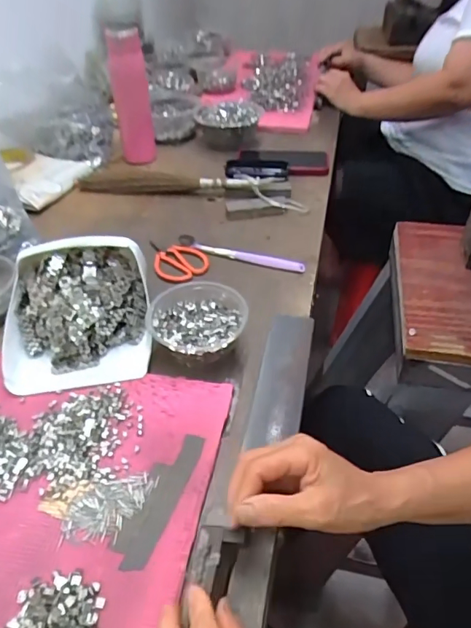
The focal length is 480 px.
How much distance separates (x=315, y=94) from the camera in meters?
1.125

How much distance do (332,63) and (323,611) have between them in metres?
1.328

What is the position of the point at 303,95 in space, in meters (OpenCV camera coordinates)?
(0.163, -0.522, 1.144)

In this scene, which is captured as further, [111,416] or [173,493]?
[111,416]

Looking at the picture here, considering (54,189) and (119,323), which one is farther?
(54,189)

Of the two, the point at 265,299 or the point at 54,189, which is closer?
the point at 265,299

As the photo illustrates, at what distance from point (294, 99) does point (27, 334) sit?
889 millimetres

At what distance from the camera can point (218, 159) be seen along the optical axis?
3.006ft

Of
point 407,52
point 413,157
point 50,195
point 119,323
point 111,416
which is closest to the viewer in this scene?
point 111,416

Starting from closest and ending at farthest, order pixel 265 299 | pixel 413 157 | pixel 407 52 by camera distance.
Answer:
pixel 265 299, pixel 413 157, pixel 407 52

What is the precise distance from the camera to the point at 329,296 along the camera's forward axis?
1.568 m

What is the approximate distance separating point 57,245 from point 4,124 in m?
0.454

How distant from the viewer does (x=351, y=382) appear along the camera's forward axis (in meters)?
1.056

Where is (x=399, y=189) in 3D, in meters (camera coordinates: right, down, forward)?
(0.393, -0.299, 1.149)

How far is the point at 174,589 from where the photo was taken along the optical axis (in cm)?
34.3

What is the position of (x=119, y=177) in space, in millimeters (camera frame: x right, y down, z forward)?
(-193, -229, 800)

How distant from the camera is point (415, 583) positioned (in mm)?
512

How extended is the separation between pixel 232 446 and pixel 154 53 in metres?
1.164

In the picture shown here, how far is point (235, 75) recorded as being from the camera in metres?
1.196

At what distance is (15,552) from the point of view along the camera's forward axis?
1.193ft

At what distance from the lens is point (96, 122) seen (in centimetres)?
90.0

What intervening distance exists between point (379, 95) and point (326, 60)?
0.299m

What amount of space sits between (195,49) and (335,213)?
2.171 ft
